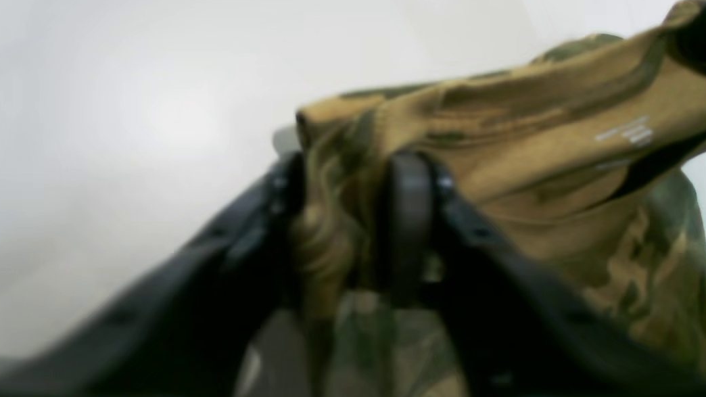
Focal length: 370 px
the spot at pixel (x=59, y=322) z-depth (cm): 8.6
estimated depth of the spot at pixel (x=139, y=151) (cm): 9.9
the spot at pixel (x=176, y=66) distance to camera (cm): 10.6
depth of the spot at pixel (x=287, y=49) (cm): 12.5
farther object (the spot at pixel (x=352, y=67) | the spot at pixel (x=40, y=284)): spot at pixel (x=352, y=67)
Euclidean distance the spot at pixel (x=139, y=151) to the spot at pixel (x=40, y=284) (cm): 3.9
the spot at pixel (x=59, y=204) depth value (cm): 8.9
